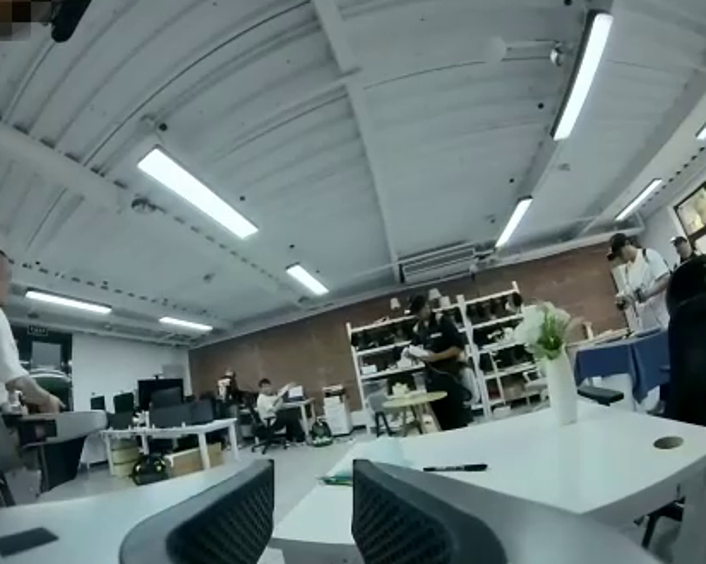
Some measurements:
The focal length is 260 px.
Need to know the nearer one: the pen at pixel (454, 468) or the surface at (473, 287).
pen at pixel (454, 468)

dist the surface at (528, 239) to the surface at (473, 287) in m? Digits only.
1.49

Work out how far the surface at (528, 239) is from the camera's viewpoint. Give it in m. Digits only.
4.76

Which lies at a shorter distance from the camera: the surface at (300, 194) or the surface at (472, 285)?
surface at (300, 194)

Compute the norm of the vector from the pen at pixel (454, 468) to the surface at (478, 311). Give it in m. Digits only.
4.25

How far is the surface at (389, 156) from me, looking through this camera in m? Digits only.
2.48

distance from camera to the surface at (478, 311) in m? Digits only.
4.26

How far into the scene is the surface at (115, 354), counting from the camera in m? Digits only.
3.91

